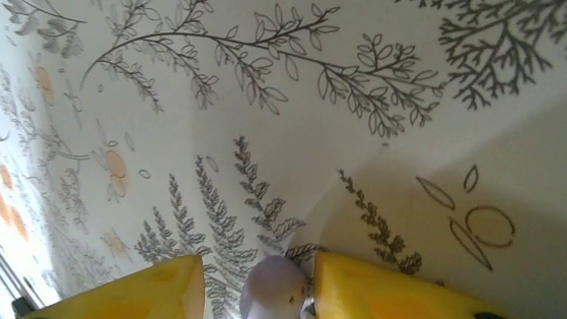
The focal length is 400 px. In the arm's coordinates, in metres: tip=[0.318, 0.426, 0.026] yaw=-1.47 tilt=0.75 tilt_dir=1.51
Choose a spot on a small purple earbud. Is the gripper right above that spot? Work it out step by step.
Small purple earbud: pixel (272, 295)
Going straight down, the gripper lands at: (266, 267)
Gap right in the picture ≈ 0.004 m
Gap up in the picture ≈ -0.004 m
Picture right, in the arm's axes = (cos(yaw), sin(yaw)) = (cos(-1.47), sin(-1.47)) = (0.101, -0.995)
Picture up, in the arm's axes = (-sin(yaw), cos(yaw)) = (0.995, 0.101)
Move = gap right × picture right + gap up × picture up = 0.004 × (0.101, -0.995) + (-0.004) × (0.995, 0.101) = (-0.004, -0.004) m
Target = tip + move = (0.318, 0.426) + (-0.004, -0.004) = (0.314, 0.422) m
Distance to move = √((-0.004)² + (-0.004)²) = 0.006 m
Lined up (within 0.02 m)? 0.006 < 0.02, so yes
